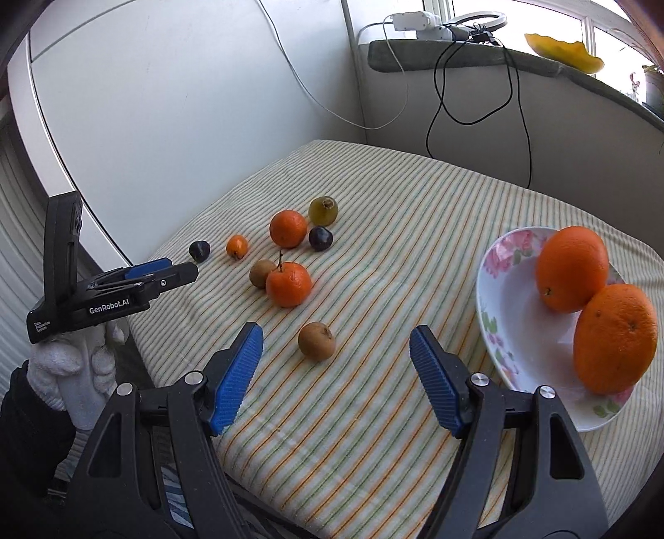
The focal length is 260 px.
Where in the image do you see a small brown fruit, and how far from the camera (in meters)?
(317,341), 0.162 meters

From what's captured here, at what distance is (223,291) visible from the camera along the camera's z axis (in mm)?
239

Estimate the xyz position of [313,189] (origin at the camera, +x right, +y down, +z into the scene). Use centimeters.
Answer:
(-2.8, -10.0, 34.1)

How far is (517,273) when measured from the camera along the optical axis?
17.0 cm

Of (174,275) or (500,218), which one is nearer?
(174,275)

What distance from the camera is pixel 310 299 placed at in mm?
214

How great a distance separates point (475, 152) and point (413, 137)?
151 mm

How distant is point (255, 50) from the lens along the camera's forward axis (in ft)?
1.027

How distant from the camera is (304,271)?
0.208 meters

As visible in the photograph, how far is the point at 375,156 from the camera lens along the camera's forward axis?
374 mm

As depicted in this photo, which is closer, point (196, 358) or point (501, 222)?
point (196, 358)

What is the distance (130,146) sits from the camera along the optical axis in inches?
9.58

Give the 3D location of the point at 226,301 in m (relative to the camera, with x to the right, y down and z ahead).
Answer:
(-0.103, 0.037, 0.229)

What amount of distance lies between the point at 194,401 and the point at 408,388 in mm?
131

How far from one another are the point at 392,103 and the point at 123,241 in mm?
605

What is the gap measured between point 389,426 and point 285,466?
7.2cm

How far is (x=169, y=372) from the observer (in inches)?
7.16

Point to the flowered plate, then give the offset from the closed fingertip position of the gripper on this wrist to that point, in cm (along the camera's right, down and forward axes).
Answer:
(490, 290), offset (10.9, -1.7, 2.6)

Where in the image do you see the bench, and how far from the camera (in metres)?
(415, 207), 0.272 metres

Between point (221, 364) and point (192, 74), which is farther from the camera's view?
point (192, 74)
